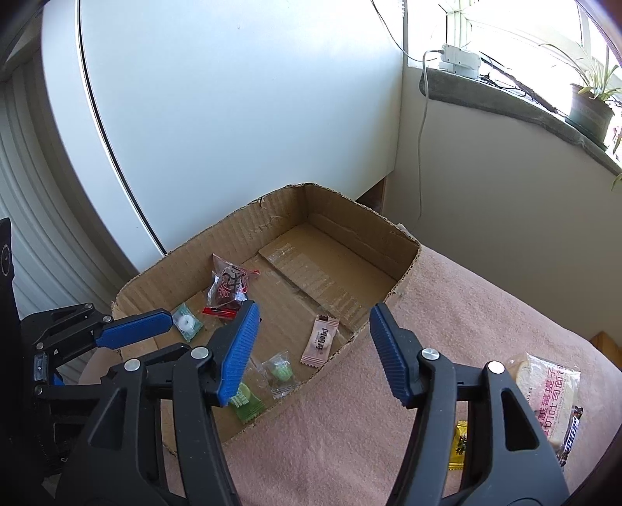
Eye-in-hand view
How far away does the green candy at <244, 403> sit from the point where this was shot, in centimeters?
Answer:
15.6 centimeters or so.
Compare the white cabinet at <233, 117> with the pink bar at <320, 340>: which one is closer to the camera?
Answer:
The pink bar is closer to the camera.
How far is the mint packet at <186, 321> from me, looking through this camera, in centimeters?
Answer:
The camera is 21.1 centimeters from the mint packet at <186, 321>.
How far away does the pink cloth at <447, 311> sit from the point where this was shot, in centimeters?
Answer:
Somewhere near 21.0 centimeters.
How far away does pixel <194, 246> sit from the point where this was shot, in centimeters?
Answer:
About 22.5 centimeters from the camera.
